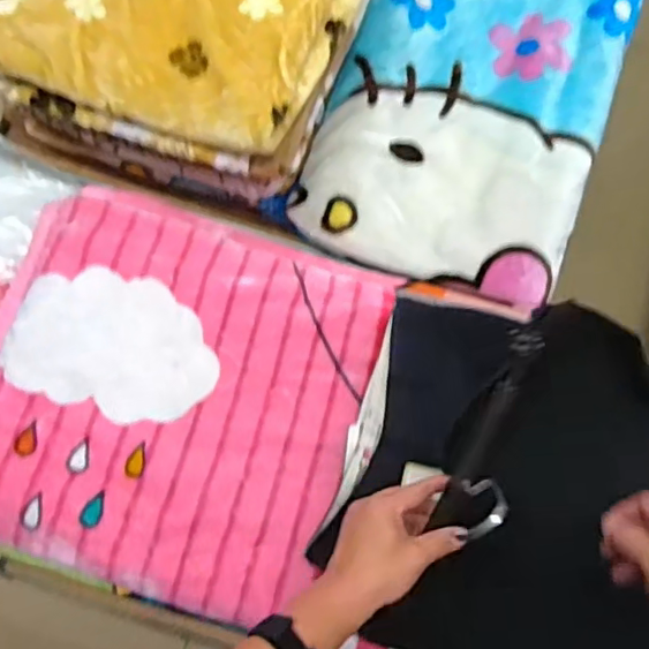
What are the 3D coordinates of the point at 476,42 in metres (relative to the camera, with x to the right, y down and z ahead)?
(0.243, -0.451, 1.076)

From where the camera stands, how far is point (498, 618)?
2.781 feet

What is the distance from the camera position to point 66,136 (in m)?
1.046

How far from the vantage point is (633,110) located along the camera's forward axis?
1667 mm

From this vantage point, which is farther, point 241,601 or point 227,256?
point 227,256

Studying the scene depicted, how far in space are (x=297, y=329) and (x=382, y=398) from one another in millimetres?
199

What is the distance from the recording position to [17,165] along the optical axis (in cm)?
105.9

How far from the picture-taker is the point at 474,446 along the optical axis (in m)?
0.616

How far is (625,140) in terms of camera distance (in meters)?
1.666

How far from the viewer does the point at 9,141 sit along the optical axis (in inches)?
41.96

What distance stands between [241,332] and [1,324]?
328 mm

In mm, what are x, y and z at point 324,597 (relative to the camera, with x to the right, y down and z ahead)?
(0, 215, 524)

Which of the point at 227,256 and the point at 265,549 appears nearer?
the point at 265,549

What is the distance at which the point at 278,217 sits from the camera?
106.1 cm

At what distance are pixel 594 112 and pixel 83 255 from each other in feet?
2.626

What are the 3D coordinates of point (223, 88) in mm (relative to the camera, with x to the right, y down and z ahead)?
(-128, -295, 841)

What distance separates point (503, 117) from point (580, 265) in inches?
30.95

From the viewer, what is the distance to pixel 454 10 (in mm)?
1118

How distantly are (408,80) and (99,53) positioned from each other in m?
0.473

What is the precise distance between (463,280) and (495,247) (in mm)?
67

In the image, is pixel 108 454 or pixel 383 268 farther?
pixel 383 268
